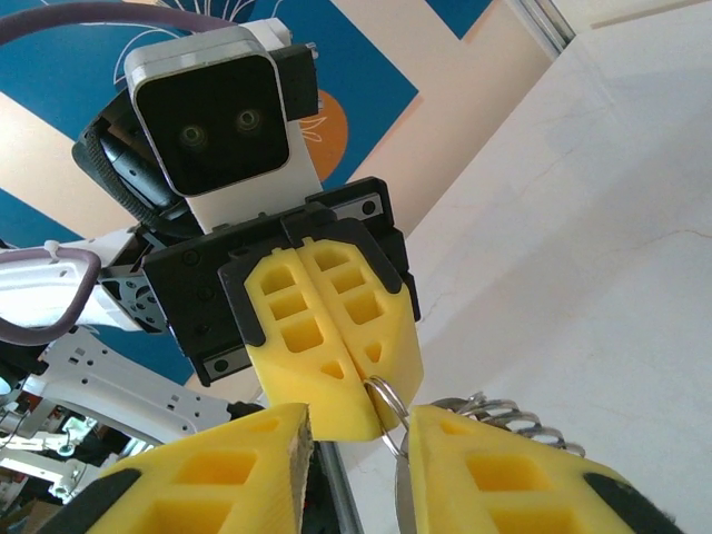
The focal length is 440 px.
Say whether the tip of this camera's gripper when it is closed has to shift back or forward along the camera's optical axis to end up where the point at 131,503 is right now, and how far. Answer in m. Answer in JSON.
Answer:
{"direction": "back", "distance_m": 0.038}

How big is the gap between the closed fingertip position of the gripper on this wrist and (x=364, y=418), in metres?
0.017

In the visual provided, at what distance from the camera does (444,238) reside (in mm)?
659

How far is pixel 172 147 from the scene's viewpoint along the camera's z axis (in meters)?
0.143

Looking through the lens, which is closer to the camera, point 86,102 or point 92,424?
point 86,102

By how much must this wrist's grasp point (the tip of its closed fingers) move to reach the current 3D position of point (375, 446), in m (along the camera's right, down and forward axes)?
(0.024, 0.176, 0.414)

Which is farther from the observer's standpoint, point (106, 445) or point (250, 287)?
point (106, 445)

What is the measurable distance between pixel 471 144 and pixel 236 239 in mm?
719

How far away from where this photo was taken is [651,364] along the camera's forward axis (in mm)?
324

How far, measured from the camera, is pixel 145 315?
0.283 m

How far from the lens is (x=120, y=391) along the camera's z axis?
436 mm

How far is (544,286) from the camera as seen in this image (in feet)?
1.478

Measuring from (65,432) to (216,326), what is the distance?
126.7 centimetres

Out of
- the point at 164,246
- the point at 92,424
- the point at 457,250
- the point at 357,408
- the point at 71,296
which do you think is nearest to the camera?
the point at 357,408

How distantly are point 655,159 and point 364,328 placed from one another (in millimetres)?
450

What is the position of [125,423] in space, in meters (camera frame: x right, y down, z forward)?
(-0.234, 0.160, 0.444)

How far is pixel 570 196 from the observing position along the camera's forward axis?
0.501 m

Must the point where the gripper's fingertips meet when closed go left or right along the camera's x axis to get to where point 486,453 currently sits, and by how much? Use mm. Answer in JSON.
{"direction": "right", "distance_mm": 20}

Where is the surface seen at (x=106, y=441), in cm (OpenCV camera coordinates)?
(-73.0, 51.4, 127.8)

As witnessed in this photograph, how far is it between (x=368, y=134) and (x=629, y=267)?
0.481 meters

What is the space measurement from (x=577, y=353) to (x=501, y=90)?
1.861 feet

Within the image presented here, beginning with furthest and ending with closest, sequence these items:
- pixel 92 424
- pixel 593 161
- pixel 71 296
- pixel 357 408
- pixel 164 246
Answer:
1. pixel 92 424
2. pixel 593 161
3. pixel 71 296
4. pixel 164 246
5. pixel 357 408

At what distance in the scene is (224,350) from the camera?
0.183 metres

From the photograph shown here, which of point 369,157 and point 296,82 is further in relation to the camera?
point 369,157

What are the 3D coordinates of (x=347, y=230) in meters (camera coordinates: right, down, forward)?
(-0.002, -0.013, 0.155)

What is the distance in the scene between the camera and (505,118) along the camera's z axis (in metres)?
0.802

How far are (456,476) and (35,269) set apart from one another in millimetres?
349
